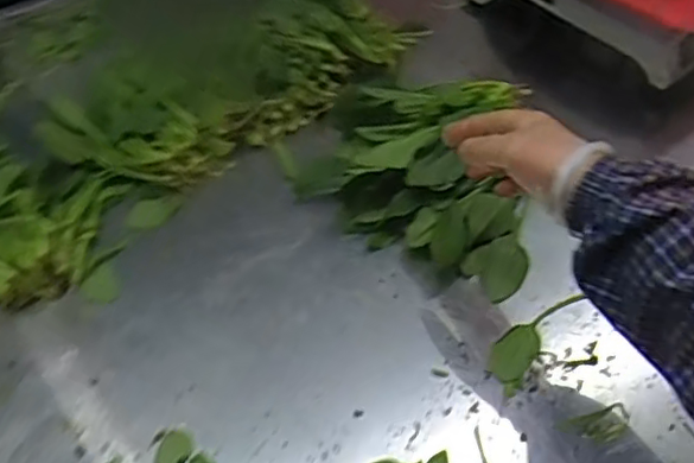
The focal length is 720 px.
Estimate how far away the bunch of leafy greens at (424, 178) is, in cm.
71.2
